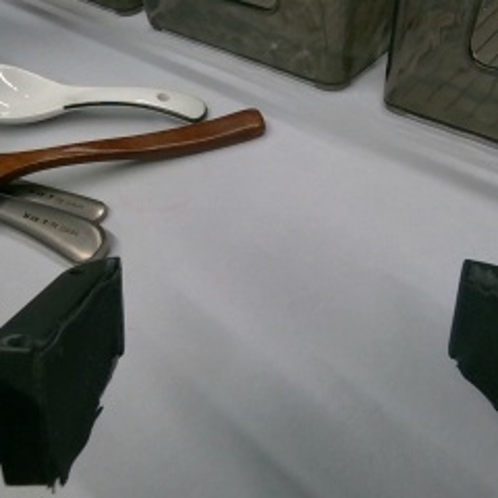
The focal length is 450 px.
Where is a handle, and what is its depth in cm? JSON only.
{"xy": [73, 235], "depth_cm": 17.2}
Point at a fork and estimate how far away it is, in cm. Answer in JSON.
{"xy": [54, 214], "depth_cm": 18.0}
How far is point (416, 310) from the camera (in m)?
0.141
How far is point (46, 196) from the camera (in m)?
0.190
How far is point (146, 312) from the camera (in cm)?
15.2
